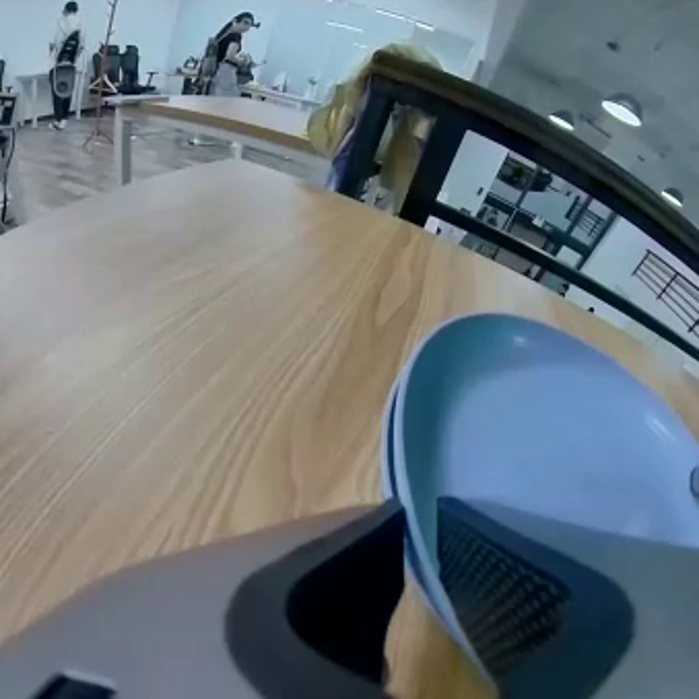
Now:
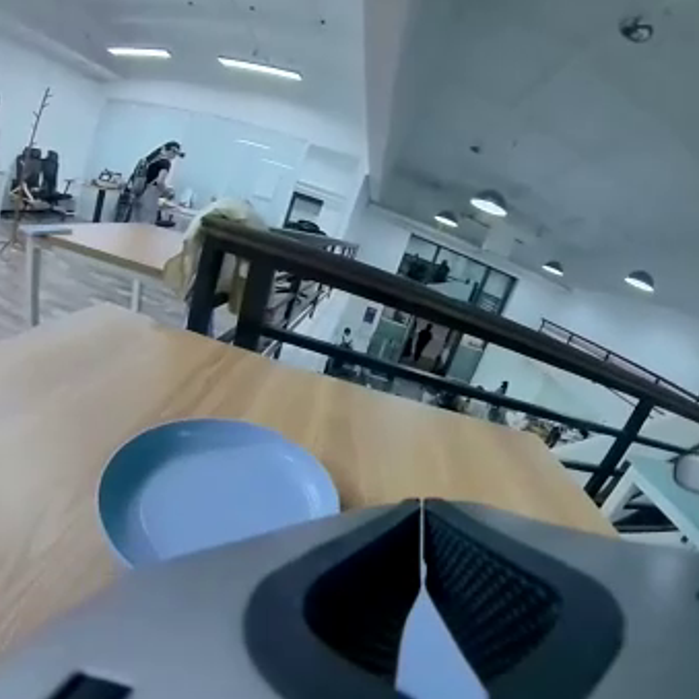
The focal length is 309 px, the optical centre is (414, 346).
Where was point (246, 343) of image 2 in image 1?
[416, 220]
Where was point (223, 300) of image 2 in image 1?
[376, 171]
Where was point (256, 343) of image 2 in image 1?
[426, 223]
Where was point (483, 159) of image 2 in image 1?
[618, 59]
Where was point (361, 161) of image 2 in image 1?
[477, 45]
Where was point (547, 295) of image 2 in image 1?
hidden
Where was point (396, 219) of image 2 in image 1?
hidden
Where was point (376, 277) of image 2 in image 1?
[599, 163]
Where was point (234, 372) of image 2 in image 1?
[435, 256]
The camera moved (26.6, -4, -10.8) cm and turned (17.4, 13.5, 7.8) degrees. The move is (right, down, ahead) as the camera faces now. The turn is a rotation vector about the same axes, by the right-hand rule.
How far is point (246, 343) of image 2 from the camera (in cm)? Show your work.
In image 1: (416, 220)
Lens distortion: too large to triangulate
Depth ≈ 76.5 cm
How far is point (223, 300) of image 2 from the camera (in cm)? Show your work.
In image 1: (376, 171)
Lens distortion: too large to triangulate
Depth ≈ 81.5 cm
